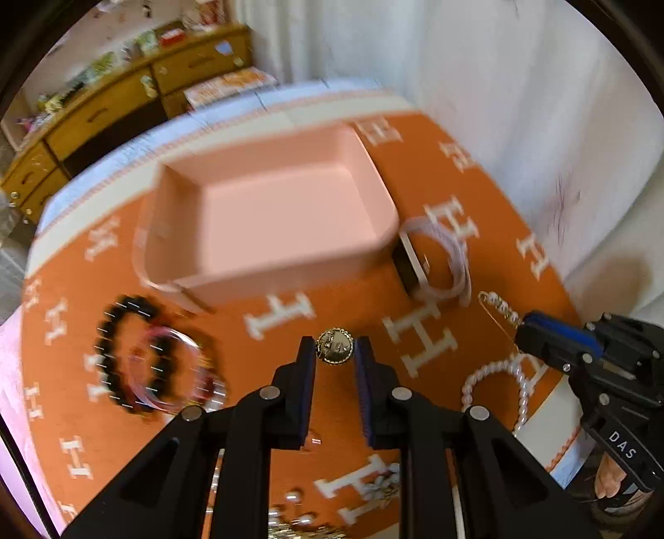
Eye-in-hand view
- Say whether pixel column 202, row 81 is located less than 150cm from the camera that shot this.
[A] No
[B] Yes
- [B] Yes
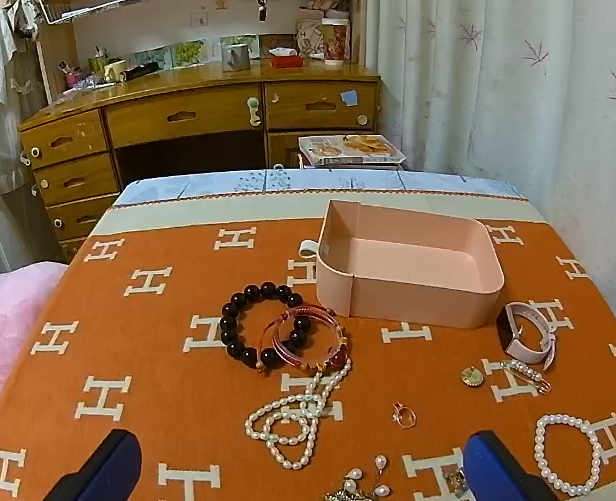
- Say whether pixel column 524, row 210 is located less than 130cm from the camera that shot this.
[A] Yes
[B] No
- [A] Yes
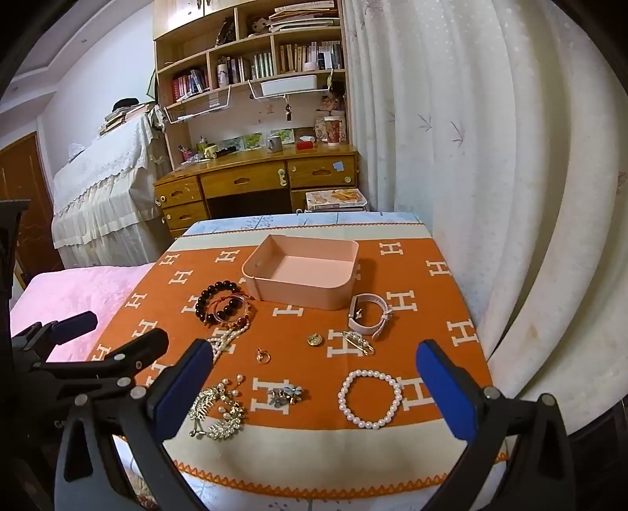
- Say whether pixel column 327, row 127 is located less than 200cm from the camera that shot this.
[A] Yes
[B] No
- [A] Yes
